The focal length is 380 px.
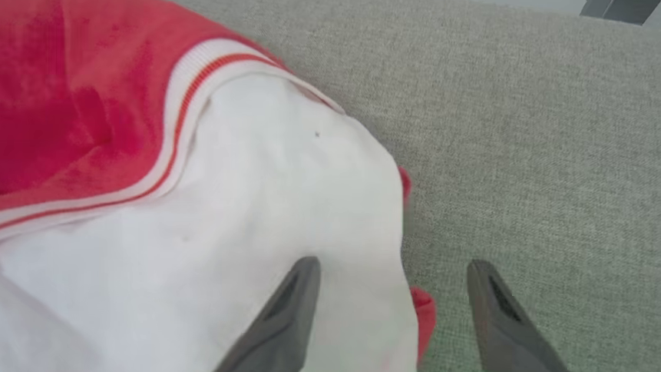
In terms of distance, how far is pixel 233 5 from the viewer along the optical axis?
0.675 feet

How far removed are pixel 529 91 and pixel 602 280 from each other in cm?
8.3

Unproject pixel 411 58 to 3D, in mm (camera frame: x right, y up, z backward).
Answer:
(37, 58, -172)

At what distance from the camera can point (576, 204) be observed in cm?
13.3

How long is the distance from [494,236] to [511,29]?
10.1 cm

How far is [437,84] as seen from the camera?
16.4 cm

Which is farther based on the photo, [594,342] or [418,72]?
[418,72]

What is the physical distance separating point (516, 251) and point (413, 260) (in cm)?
3.8

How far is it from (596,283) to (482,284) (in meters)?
0.065

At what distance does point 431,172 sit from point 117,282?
0.115 metres

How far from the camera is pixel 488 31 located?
17.1 centimetres

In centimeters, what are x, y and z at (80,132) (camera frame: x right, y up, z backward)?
(-10.0, 2.1, -16.9)

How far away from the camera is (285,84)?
5.70 inches

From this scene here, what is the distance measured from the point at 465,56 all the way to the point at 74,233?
167 millimetres

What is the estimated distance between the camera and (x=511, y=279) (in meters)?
0.127

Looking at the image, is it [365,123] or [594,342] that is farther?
[365,123]

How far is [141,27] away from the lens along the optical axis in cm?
16.2

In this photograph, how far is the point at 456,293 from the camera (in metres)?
0.129

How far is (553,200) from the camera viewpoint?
0.442ft

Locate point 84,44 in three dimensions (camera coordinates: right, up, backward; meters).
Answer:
(-0.097, 0.056, -0.167)
